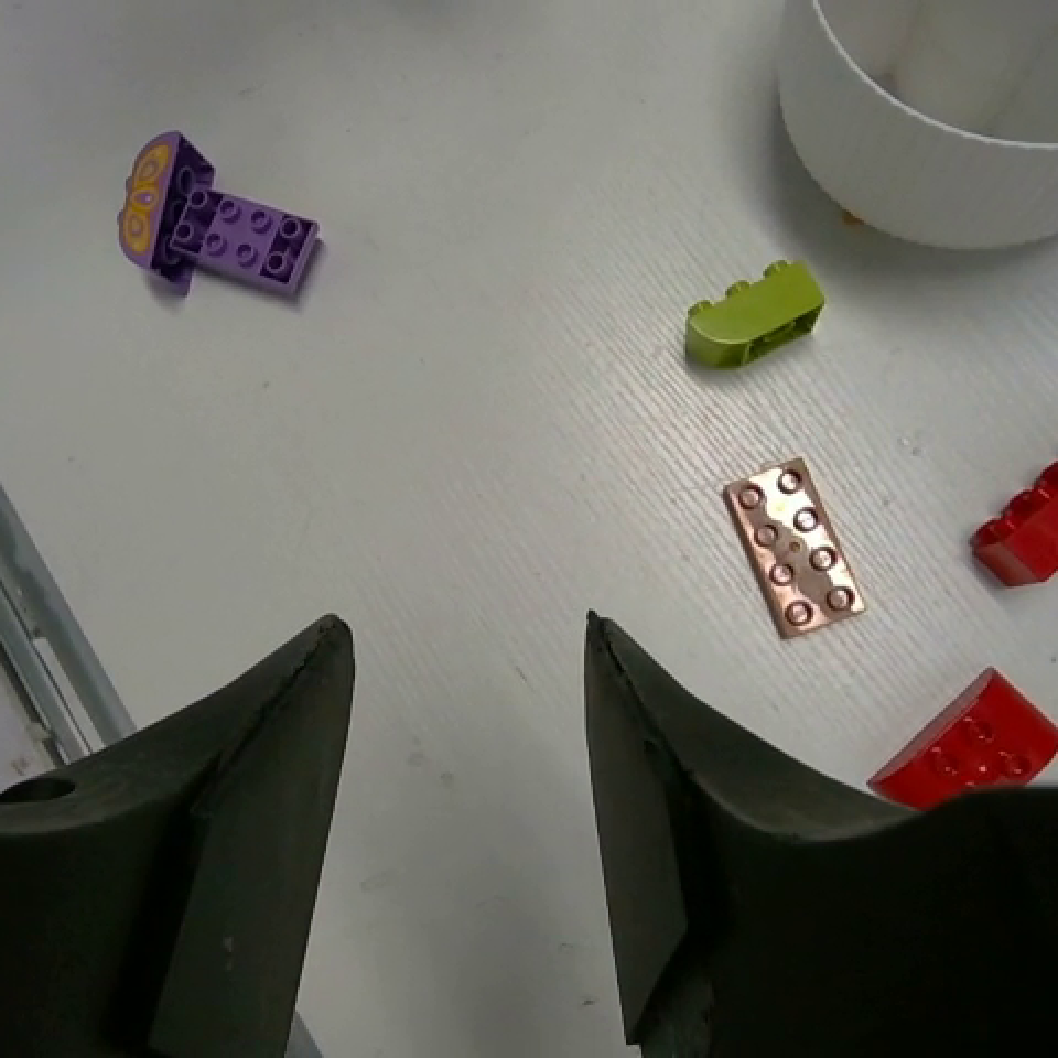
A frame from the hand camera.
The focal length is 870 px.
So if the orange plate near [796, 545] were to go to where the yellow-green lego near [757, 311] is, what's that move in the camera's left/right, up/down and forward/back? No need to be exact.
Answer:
Left by 18 millimetres, then up by 87 millimetres, then back by 9 millimetres
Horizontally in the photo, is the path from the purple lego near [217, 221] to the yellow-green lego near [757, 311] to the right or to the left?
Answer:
Right
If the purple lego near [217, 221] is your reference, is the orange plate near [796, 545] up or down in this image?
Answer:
Down
